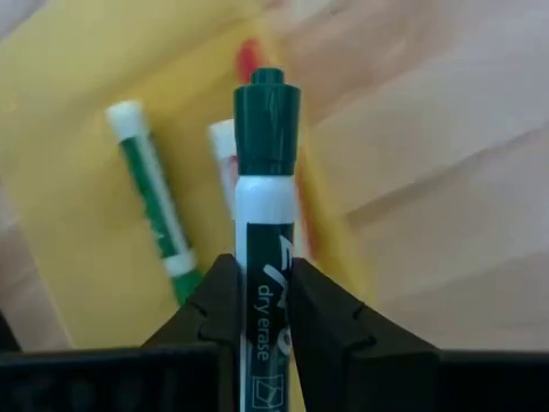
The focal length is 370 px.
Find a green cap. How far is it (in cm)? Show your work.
Position in the image: (265, 104)
Opposite edges: (265, 174), (268, 67)
Size in the image = √((268 − 265)² + (174 − 67)²) = 107 px
Real size ≈ 2.7 cm
Depth = focal length × real size ÷ size in the image = 370 × 2.7 ÷ 107 = 9.3 cm
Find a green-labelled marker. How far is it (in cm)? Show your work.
Position in the image: (152, 195)
Opposite edges: (144, 205), (171, 196)
Size in the image = √((171 − 144)² + (205 − 196)²) = 28 px
Real size ≈ 1.5 cm
Depth = focal length × real size ÷ size in the image = 370 × 1.5 ÷ 28 = 19.8 cm
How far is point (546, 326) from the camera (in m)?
0.158
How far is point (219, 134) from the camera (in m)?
0.182
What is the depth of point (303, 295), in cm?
8.2
